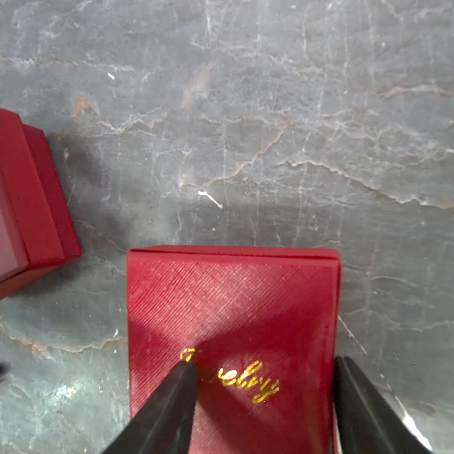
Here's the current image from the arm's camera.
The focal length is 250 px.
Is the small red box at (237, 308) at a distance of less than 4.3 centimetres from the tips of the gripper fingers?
yes
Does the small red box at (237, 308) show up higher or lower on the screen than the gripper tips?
higher
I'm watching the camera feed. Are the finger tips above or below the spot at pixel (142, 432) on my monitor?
above
